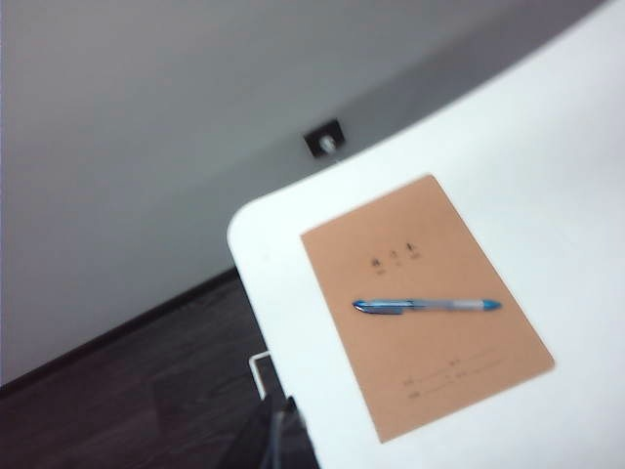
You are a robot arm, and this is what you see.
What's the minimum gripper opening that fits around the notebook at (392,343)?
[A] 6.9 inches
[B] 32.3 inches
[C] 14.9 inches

A

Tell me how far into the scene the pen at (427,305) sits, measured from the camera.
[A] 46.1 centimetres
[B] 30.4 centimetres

A

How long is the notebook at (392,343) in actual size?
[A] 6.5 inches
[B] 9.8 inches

B

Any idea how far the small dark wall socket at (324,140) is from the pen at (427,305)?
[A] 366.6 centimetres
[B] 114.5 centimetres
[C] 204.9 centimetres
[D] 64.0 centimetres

D

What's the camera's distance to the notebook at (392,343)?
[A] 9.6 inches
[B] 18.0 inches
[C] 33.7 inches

B

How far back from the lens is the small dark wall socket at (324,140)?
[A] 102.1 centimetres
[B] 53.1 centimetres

A

